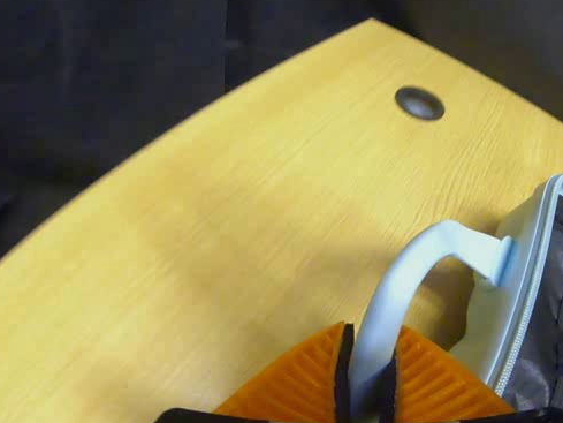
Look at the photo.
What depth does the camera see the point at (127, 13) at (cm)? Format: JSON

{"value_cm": 42.2}

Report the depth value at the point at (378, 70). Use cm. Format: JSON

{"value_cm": 33.5}

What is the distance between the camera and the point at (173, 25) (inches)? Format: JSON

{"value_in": 18.0}

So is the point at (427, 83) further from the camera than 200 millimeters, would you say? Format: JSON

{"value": true}

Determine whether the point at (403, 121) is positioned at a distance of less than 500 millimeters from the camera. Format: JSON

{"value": true}

